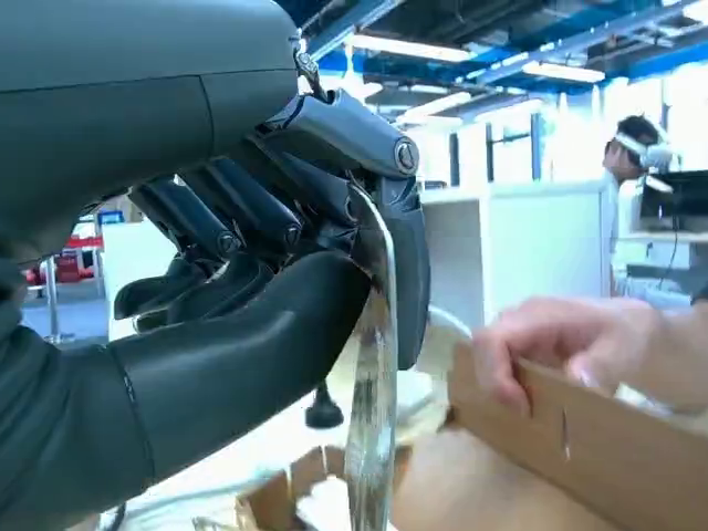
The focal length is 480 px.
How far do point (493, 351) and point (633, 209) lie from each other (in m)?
3.170

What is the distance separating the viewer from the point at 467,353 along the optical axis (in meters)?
0.316

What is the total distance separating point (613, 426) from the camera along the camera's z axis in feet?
0.710

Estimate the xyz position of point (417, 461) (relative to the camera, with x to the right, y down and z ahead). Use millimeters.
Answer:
(42, 129, 308)

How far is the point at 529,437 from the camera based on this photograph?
267mm

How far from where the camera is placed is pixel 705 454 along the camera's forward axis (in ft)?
0.588

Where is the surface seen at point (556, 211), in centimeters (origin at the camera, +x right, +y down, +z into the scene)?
(24.8, -6.6, 57.0)

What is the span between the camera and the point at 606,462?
221 mm

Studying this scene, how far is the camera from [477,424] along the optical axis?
30.9 cm

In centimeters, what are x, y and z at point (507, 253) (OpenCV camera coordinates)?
(17.9, -1.3, 54.6)

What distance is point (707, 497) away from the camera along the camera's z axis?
0.179 metres

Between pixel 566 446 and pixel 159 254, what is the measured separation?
5.453 ft

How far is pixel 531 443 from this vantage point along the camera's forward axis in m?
0.266

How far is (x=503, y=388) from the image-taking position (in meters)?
0.270
